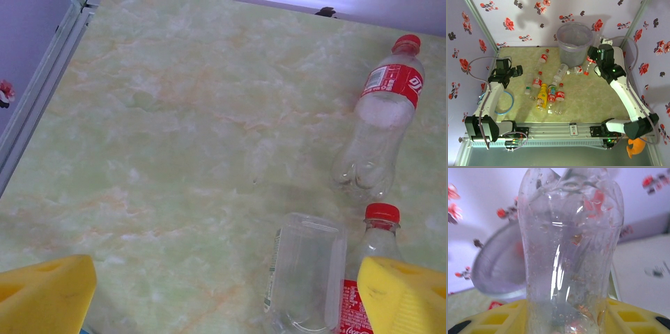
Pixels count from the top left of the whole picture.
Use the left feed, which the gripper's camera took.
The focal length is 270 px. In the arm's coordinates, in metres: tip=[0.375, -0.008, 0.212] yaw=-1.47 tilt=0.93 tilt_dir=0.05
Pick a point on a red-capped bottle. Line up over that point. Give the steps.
Red-capped bottle: pixel (380, 118)
Where the gripper would land: (212, 276)
Gap right in the picture: about 0.179 m
Gap up in the picture: about 0.165 m
Picture right, in the arm's axes = (cos(yaw), sin(yaw)) = (cos(-1.47), sin(-1.47)) = (0.101, -0.995)
Picture up, in the arm's axes = (-sin(yaw), cos(yaw)) = (0.995, 0.101)
Move = gap right * picture right + gap up * picture up = 0.179 * (0.101, -0.995) + 0.165 * (0.995, 0.101) = (0.182, -0.161) m
New position = tip + move = (0.375, -0.008) + (0.182, -0.161) = (0.557, -0.169) m
Distance to move = sqrt(0.182^2 + (-0.161)^2) = 0.243 m
Lined up before the move (within 0.02 m)? 0.243 >= 0.02, so no
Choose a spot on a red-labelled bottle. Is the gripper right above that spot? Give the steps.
Red-labelled bottle: pixel (380, 240)
Where the gripper would land: (212, 276)
Gap right in the picture: about 0.160 m
Gap up in the picture: about 0.034 m
Picture right, in the arm's axes = (cos(yaw), sin(yaw)) = (cos(-1.47), sin(-1.47)) = (0.101, -0.995)
Picture up, in the arm's axes = (-sin(yaw), cos(yaw)) = (0.995, 0.101)
Move = gap right * picture right + gap up * picture up = 0.160 * (0.101, -0.995) + 0.034 * (0.995, 0.101) = (0.050, -0.156) m
New position = tip + move = (0.375, -0.008) + (0.050, -0.156) = (0.425, -0.164) m
Distance to move = sqrt(0.050^2 + (-0.156)^2) = 0.164 m
Lined up (within 0.02 m)? 0.164 >= 0.02, so no
